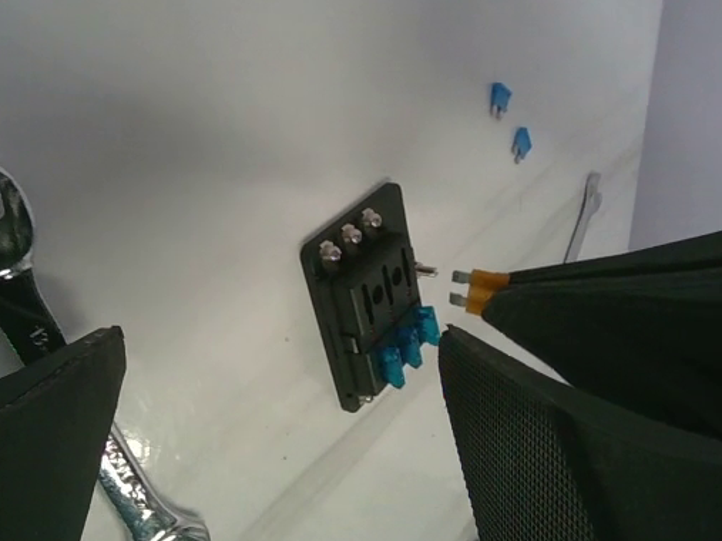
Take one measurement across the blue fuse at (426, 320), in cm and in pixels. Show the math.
Real size ≈ 1.8 cm
Opposite edges: (424, 306), (431, 343)
Size in pixels = sqrt((431 - 424)^2 + (343 - 306)^2) = 38 px
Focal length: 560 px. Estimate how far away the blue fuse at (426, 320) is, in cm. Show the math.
Distance from the camera = focal length * real size / size in pixels = 560 * 1.8 / 38 = 26.5 cm
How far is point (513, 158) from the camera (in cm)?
36.5
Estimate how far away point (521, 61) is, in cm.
35.5
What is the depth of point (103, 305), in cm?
16.1
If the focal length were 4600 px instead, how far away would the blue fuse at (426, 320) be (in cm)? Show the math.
Distance from the camera = focal length * real size / size in pixels = 4600 * 1.8 / 38 = 217.9 cm
